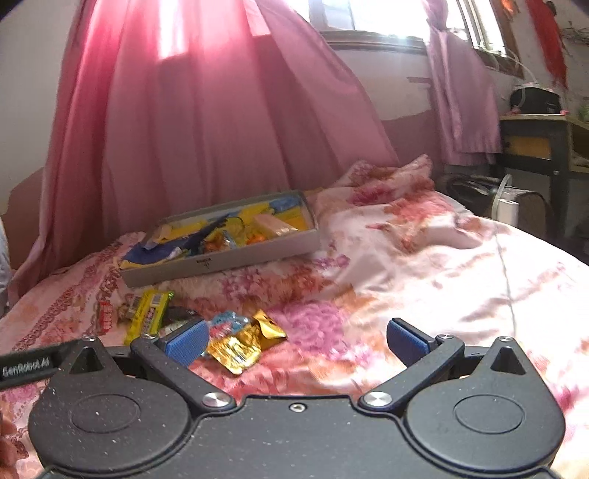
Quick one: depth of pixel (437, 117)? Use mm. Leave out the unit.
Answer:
752
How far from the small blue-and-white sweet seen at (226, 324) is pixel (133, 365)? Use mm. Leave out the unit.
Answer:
306
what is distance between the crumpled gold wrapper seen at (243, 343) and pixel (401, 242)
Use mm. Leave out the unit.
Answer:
303
